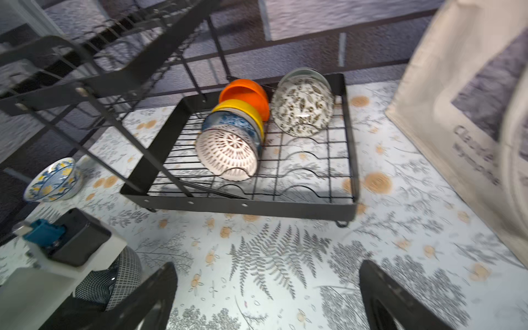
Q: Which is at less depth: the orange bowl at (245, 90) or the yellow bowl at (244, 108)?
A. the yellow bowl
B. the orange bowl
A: A
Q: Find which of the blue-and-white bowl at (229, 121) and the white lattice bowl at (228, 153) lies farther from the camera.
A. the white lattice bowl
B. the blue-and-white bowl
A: A
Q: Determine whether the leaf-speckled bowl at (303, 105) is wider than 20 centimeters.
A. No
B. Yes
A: A
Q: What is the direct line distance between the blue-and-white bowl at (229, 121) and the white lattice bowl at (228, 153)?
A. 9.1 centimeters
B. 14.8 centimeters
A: A
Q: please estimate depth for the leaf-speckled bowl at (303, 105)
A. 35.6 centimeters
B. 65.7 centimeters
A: A
